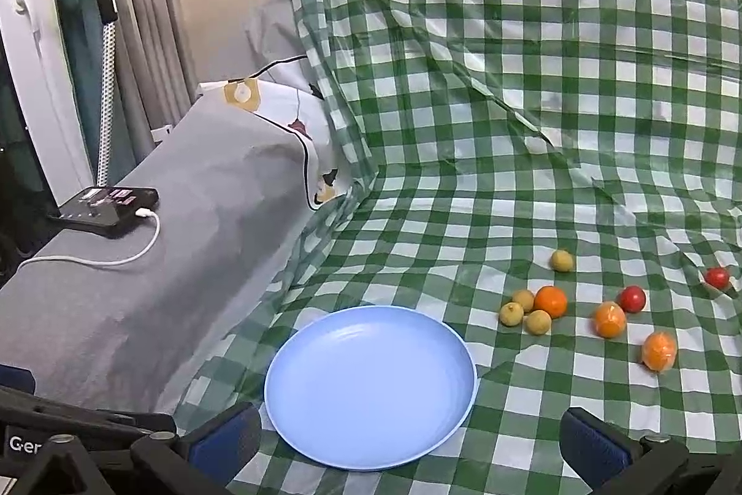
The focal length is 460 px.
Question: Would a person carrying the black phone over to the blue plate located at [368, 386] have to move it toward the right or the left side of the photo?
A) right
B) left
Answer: A

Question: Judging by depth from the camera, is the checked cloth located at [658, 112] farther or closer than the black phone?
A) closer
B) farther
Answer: B

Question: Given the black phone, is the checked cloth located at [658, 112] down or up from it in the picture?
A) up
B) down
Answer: A

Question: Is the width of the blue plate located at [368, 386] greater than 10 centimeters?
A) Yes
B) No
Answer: A

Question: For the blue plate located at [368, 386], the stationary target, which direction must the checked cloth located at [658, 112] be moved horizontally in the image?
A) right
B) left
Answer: B

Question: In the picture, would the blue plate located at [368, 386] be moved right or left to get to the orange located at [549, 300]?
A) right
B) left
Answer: A

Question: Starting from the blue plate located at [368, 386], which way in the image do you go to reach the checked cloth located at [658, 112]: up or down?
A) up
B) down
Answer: A

